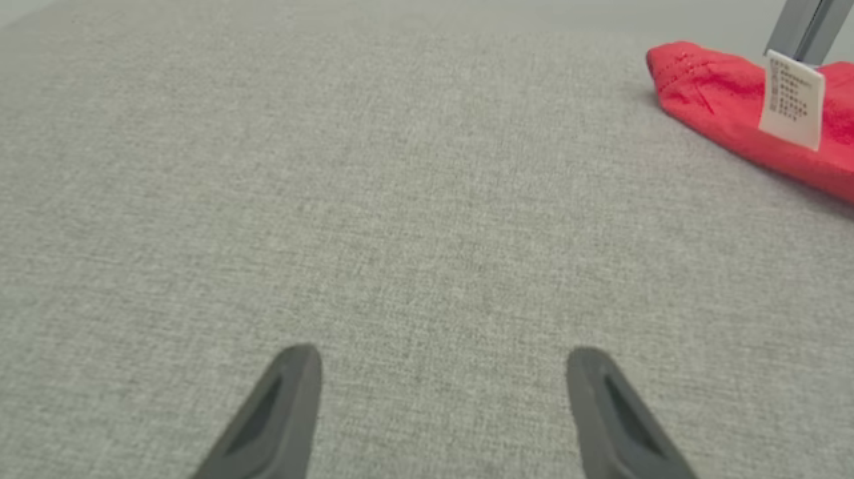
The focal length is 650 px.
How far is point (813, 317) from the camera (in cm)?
18.6
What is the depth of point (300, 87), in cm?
26.4
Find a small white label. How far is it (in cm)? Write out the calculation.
Location: (794, 83)
Opposite edges: (789, 142), (797, 61)
Size in pixels = sqrt((797 - 789)^2 + (142 - 61)^2) = 81 px
True size ≈ 2.8 cm
Distance from the camera = focal length * true size / size in pixels = 650 * 2.8 / 81 = 22.5 cm
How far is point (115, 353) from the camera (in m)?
0.16
